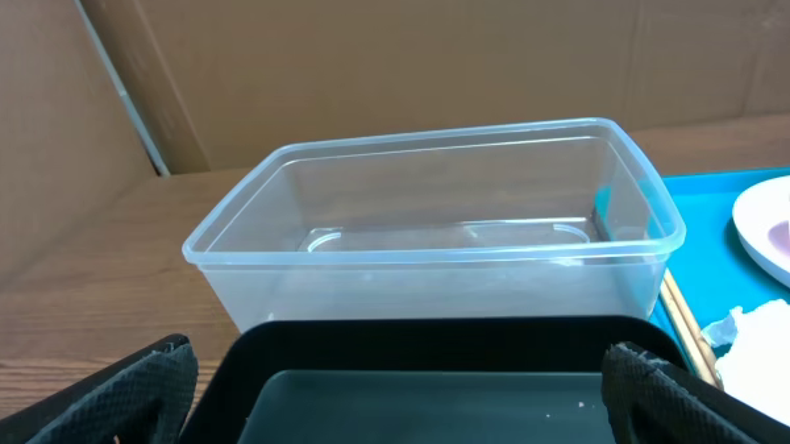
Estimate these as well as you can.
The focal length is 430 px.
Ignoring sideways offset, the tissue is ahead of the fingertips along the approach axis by 3.6 inches.
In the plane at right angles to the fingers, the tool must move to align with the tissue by 7.5 inches right and 3.8 inches down.
